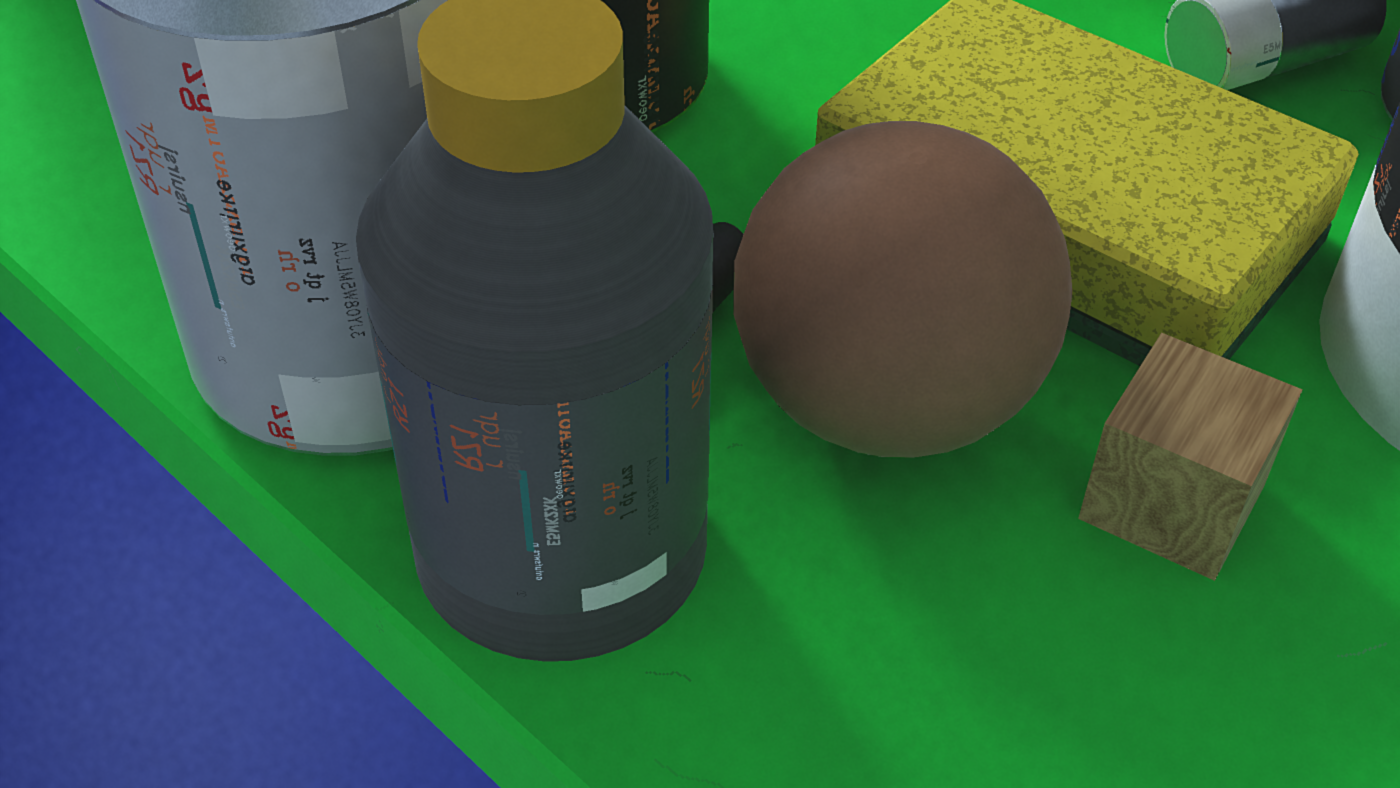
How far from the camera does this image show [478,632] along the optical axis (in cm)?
31.3

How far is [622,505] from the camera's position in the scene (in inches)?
11.23

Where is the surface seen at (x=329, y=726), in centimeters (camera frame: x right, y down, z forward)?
(-26.7, 23.9, 120.9)

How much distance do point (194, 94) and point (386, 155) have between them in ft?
0.109

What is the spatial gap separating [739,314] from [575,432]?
0.230 feet

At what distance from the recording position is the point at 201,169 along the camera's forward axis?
29.0 centimetres

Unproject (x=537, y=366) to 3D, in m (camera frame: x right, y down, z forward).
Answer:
(-0.025, -0.004, 0.255)

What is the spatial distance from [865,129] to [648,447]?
0.084 m

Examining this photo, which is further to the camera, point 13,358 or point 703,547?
point 13,358

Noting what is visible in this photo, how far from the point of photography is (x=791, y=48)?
44.6cm

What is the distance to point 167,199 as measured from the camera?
0.990 ft

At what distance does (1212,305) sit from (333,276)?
17.5 cm

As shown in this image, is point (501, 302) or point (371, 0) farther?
point (371, 0)

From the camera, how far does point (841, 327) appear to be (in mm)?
305

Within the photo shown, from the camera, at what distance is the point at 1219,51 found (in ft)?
1.374

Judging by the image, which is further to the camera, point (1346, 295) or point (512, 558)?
point (1346, 295)

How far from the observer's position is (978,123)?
38.0 centimetres

